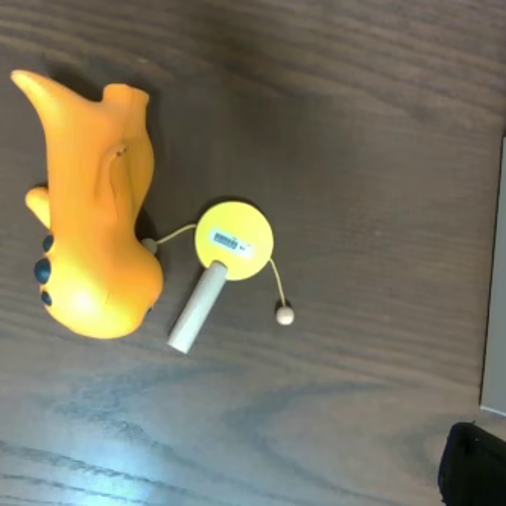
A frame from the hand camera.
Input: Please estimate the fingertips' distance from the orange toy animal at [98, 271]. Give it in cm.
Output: 16.9 cm
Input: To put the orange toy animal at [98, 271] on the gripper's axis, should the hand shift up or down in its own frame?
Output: down
